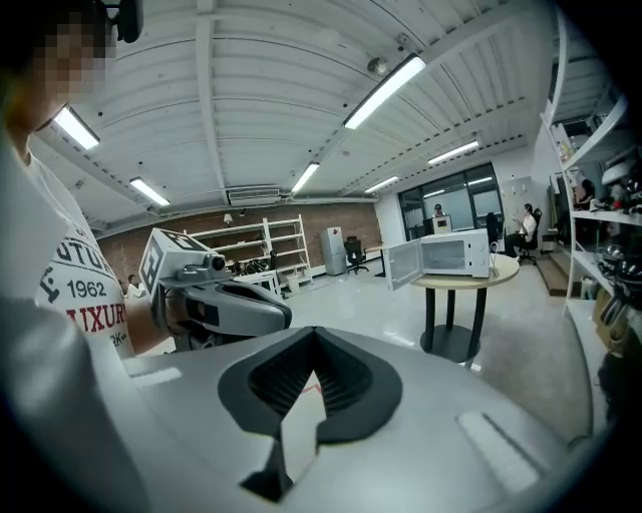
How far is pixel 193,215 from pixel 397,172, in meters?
6.532m

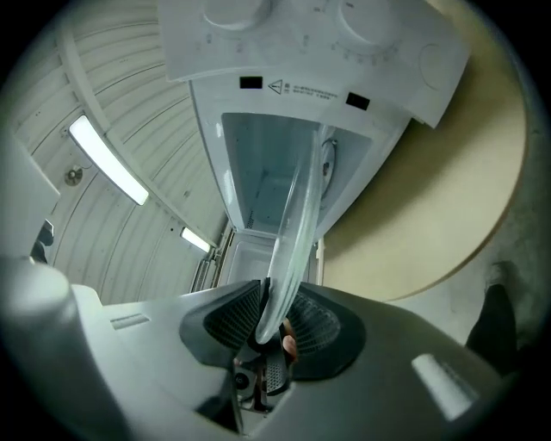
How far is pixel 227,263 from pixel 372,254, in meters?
0.320m

